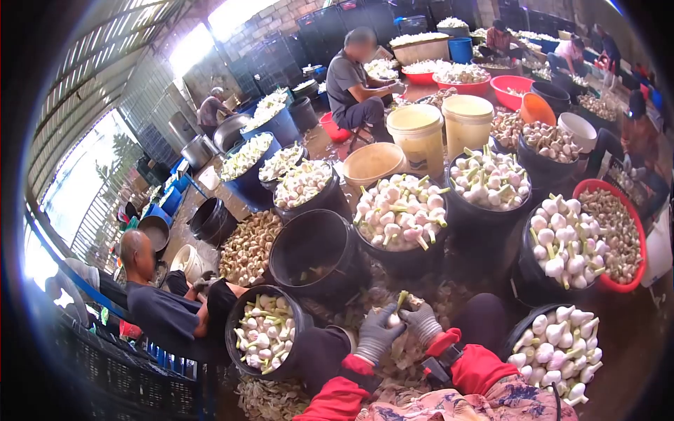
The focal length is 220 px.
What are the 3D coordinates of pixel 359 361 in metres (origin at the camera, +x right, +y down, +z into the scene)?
(0.005, 0.295, 0.373)

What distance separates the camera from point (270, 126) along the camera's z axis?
6.643 feet

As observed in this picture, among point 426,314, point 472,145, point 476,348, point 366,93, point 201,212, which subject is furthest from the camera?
point 201,212

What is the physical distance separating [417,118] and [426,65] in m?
2.07

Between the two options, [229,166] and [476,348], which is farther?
[229,166]

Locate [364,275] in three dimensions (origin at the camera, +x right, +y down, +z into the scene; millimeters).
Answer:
(31, 255, 916)

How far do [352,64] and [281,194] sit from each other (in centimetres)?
103.7

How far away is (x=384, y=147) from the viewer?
1129mm

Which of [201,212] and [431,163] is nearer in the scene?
[431,163]

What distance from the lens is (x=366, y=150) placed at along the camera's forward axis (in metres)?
1.20

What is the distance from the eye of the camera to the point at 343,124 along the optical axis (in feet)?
5.23

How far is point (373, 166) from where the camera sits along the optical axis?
49.61 inches

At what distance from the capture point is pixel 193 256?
3.981ft

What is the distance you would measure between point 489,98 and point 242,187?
2.86 meters

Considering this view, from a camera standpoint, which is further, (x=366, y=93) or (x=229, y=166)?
(x=229, y=166)

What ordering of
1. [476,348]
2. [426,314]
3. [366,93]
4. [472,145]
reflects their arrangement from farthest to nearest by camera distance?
[366,93] → [472,145] → [426,314] → [476,348]

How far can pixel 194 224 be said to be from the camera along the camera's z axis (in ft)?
4.78

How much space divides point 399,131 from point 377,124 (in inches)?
12.30

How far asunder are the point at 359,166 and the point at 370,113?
425 mm

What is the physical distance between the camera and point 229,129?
229.4 cm

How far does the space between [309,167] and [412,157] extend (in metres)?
0.59

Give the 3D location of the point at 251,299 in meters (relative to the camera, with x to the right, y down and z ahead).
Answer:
(-0.436, 0.344, 0.782)

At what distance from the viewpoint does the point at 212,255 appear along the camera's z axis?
69.54 inches
